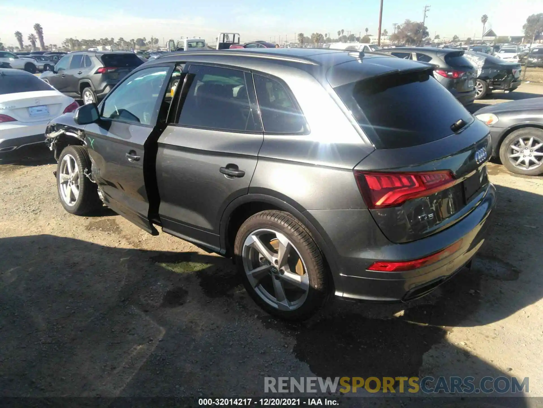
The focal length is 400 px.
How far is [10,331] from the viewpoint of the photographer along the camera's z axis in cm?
286

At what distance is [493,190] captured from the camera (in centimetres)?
304

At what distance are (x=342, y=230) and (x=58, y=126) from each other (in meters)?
3.94

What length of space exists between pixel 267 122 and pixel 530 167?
4741 millimetres

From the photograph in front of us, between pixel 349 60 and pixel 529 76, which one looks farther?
pixel 529 76

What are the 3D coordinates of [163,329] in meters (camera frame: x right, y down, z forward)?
(-0.78, 0.90, 2.86)

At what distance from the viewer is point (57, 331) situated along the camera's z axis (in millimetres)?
2863

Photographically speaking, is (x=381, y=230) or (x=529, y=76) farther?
(x=529, y=76)

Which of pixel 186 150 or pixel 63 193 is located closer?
pixel 186 150

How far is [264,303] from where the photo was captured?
2947mm

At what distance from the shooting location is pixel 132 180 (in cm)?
356

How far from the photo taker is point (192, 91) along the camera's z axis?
3205mm

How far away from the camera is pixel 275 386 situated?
2.39 meters

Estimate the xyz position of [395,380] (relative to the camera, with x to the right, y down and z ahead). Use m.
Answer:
(0.74, 1.06, 2.38)

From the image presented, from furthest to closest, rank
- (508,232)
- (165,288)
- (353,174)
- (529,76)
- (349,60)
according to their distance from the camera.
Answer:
(529,76) > (508,232) > (165,288) > (349,60) > (353,174)

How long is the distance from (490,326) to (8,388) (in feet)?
10.4

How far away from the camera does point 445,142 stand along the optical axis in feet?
8.02

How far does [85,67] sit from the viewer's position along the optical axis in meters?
11.8

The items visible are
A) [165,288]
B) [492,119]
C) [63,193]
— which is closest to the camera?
[165,288]

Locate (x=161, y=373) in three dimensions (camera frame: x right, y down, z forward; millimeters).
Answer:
(-687, 1055, 2473)

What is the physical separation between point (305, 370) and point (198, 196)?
1.46 metres

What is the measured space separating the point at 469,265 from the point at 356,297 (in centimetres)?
115

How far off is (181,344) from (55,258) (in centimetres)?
193
